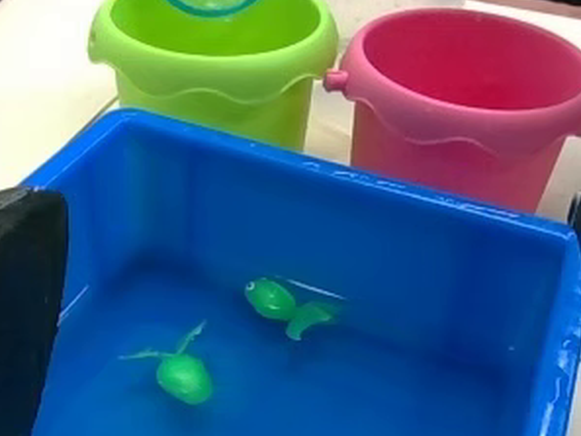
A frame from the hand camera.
The camera sees point <259, 270> at a depth of 310 mm.
The range from the camera to point <214, 266> is 318 mm.
Point <372, 161> appears at a camera distance of 334 mm.
Point <259, 270> lies at a distance from point <214, 266> of about 21 mm.
Point <124, 83> appears at a camera distance of 334 mm.
Point <474, 130> and point <372, 161> are 51 mm apart.
The distance between the camera and point <513, 139> comes out to 299 mm.
